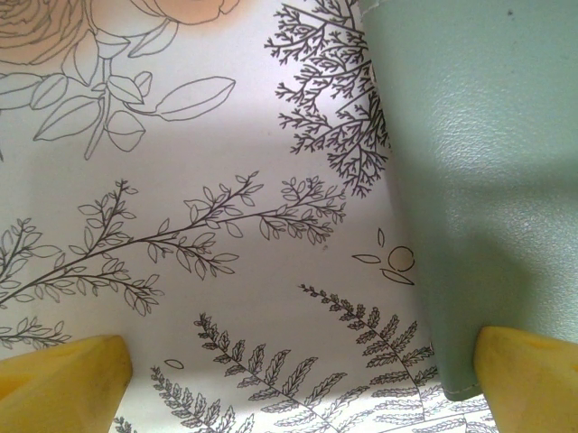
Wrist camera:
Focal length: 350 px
What left/right and up/down correction puts the grey-green folding wallet at pixel 476,76 dead ahead of the jaws?
A: left 39 mm and down 66 mm
B: right 39 mm and down 66 mm
C: right 39 mm and up 66 mm
D: left 39 mm and up 66 mm
-> C
In the approach direction, what's the distance between the fingertips and the grey-green folding wallet at pixel 476,76?
-> 13 mm
